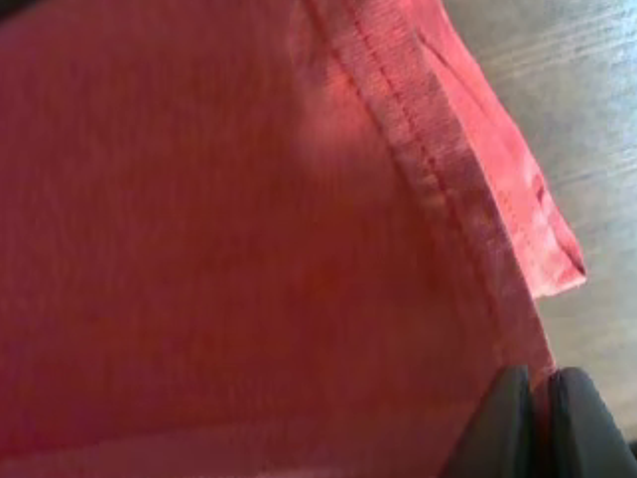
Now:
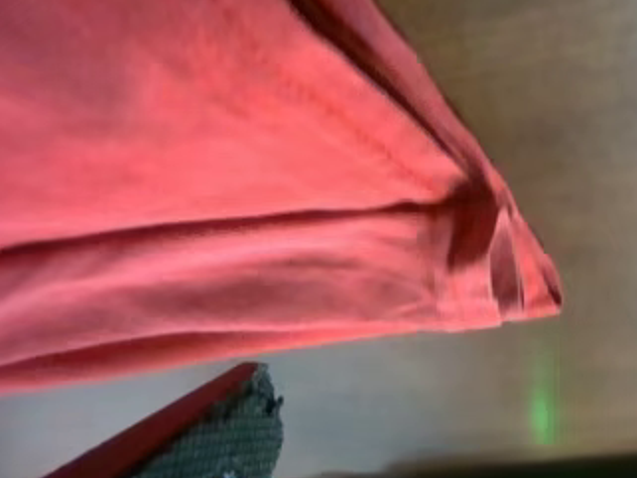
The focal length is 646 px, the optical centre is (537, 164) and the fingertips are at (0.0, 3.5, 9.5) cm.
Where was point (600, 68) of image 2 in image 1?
[613, 63]
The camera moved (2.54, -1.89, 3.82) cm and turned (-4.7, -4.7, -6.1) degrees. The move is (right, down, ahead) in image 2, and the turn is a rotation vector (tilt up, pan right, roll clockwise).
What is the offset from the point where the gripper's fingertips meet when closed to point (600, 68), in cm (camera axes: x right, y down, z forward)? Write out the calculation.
Same point in image 1: (613, 63)
Lens distortion: small
Without the rotation = (613, 63) rotated by (4.7, 4.7, 6.1) degrees = (683, 18)
Shift in x = 683 - 600 = 83 px
Pixels from centre = 683 - 537 = 146 px
Depth = (focal length × move right - pixels from centre × move ahead) / shift = (646 × 2.54 - 146 × 3.82) / 83 = (1640.84 - 557.72) / 83 = 1083.12 / 83 = 13.0 cm
Right of the camera = (x - centre x) × depth / focal length = (600 - 537) × 13.0 / 646 = 1.3 cm
Down from the camera = (y - centre y) × depth / focal length = (68 - 164) × 13.0 / 646 = -1.9 cm
Offset = (right, down, depth) - fingertips = (1.3, -1.9, 13.0) - (0.0, 3.5, 9.5) = (1.3, -5.4, 3.5) cm
Between the fingers? no
